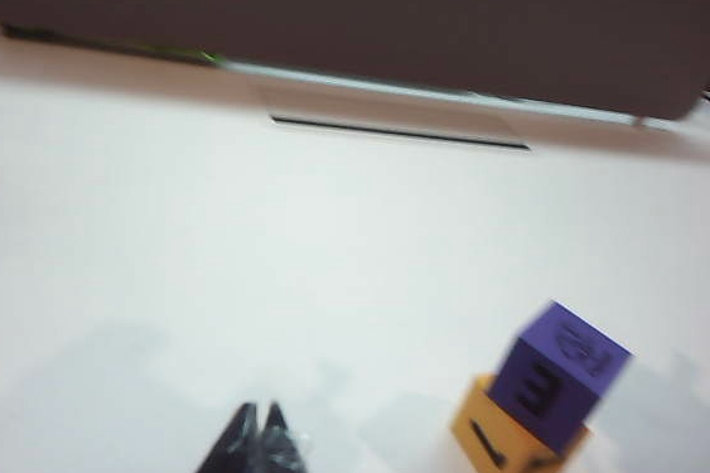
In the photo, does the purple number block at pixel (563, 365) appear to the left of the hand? no
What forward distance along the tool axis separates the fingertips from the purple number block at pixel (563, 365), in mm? Something like 164 mm.
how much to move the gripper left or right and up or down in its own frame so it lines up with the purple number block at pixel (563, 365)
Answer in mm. The gripper should go 140 mm right and 150 mm down.
